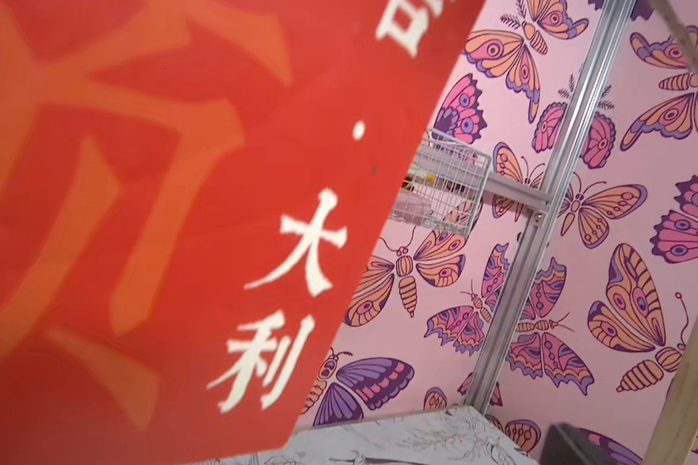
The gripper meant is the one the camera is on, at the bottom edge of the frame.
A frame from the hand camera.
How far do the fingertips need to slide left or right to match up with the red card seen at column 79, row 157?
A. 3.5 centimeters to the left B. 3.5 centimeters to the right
A.

